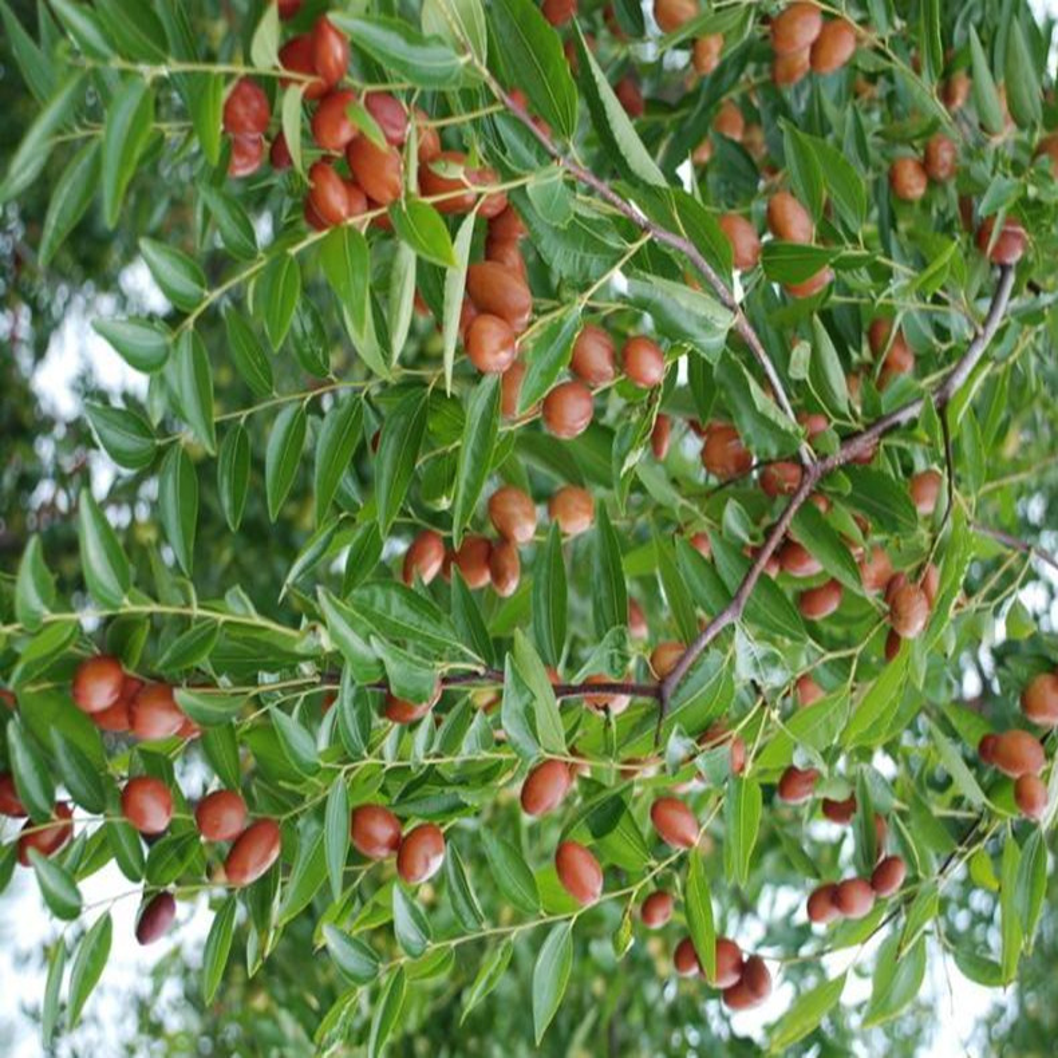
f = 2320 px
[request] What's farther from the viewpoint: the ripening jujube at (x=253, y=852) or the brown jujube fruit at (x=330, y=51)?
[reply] the ripening jujube
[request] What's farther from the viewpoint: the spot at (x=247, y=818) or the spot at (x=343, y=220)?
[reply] the spot at (x=247, y=818)
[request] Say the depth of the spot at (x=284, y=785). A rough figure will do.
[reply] 919 mm
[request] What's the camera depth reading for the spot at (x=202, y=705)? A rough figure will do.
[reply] 852 mm
